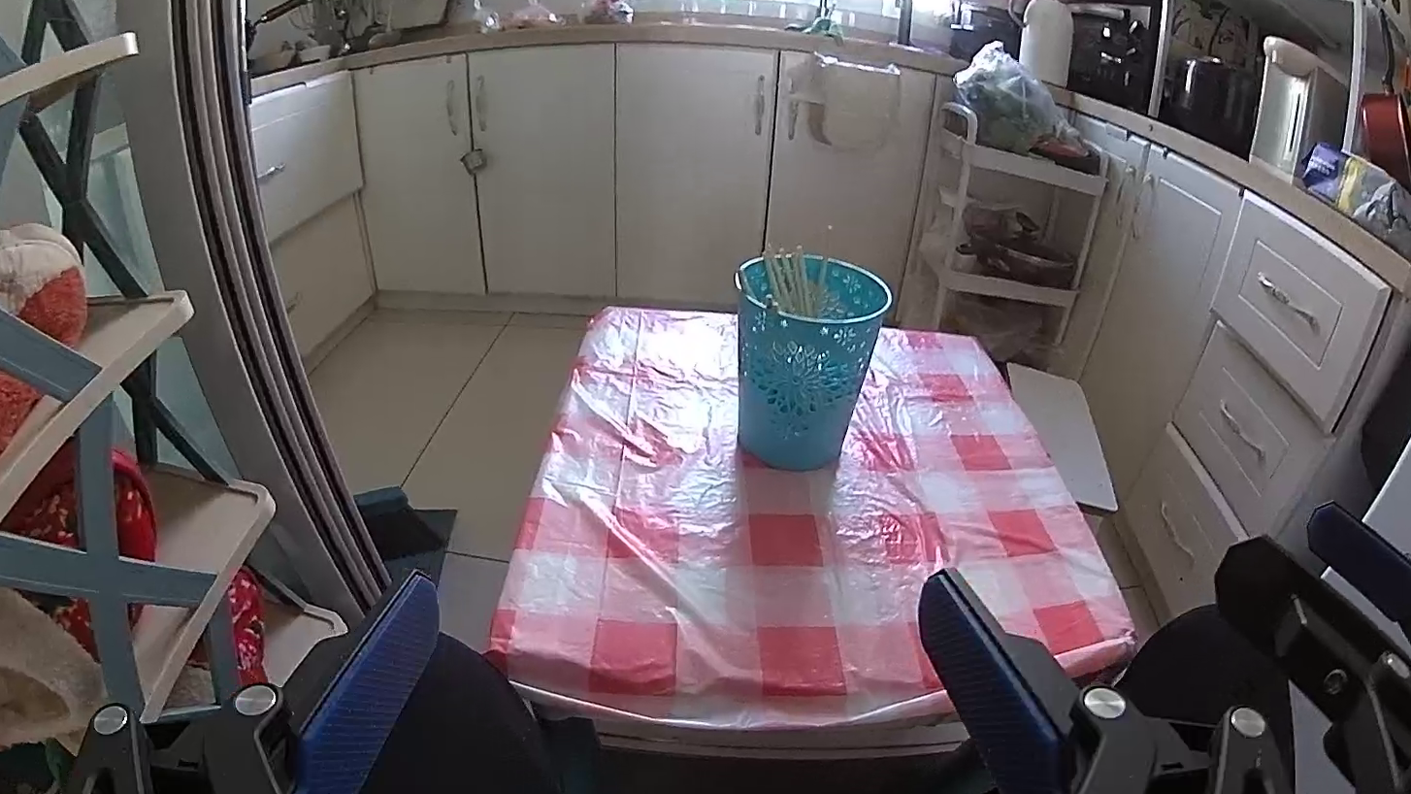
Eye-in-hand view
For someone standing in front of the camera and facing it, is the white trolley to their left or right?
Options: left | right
left
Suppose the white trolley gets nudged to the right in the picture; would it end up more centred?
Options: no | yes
no
